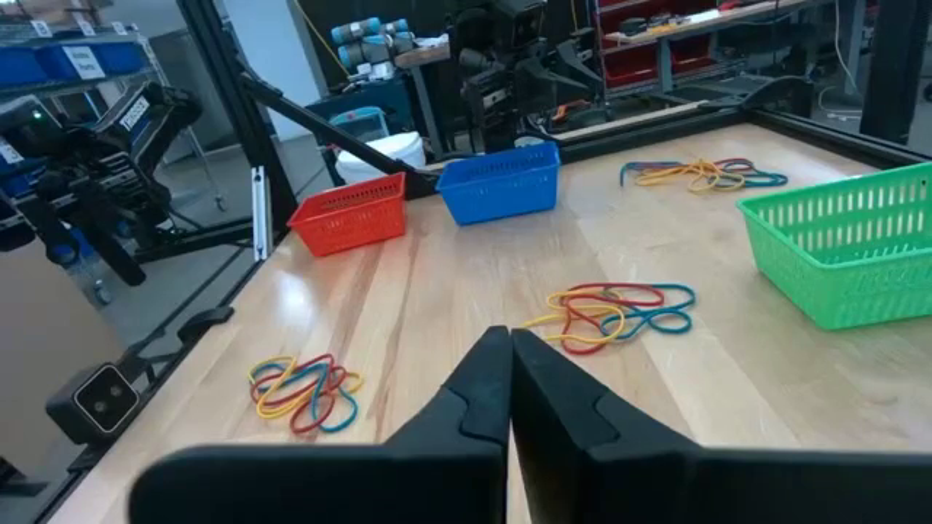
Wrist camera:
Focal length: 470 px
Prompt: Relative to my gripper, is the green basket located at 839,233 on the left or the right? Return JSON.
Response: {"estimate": "right"}

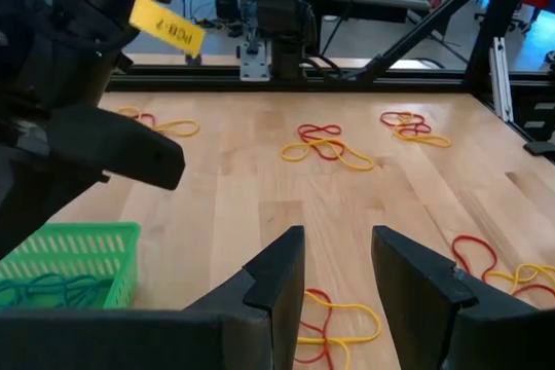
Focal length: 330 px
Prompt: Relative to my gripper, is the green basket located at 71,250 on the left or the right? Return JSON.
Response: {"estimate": "left"}

